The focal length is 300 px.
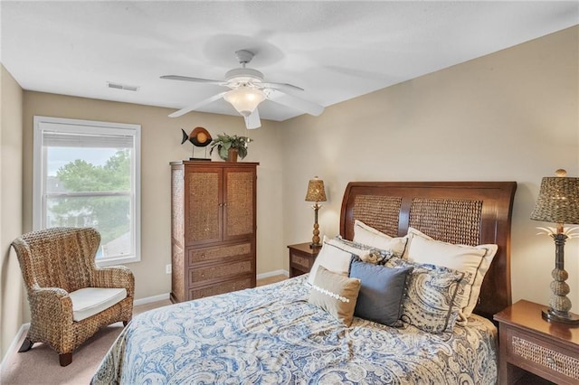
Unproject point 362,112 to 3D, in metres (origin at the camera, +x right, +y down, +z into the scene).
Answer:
(0.82, -0.90, 3.41)

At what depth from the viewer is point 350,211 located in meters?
3.30

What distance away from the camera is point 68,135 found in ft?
11.0

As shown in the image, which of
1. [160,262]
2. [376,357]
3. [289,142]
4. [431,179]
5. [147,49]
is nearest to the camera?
[376,357]

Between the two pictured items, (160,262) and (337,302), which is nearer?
(337,302)

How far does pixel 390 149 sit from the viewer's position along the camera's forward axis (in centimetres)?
312

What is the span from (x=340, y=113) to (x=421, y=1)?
6.74 ft

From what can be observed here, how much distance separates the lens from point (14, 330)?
278 cm

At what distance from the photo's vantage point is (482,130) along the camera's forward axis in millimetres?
2396

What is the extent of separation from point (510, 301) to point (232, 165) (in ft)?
9.98

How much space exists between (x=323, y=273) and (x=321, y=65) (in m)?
1.69

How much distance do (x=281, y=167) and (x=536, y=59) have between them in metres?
3.32

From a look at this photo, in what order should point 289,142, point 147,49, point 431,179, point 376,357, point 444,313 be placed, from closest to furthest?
point 376,357 < point 444,313 < point 147,49 < point 431,179 < point 289,142

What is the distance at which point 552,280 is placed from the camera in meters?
2.02

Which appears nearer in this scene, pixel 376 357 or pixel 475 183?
pixel 376 357

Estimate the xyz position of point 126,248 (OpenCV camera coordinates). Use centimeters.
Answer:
(-199, 69, 371)

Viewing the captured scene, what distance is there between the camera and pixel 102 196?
3578mm

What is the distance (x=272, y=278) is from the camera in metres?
4.71

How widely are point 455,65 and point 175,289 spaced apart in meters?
3.86

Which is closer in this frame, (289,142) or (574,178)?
(574,178)

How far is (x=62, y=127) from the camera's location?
3275 millimetres

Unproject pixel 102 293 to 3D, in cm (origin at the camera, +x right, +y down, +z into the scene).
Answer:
(-178, 96, 289)

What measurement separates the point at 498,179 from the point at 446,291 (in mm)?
1028
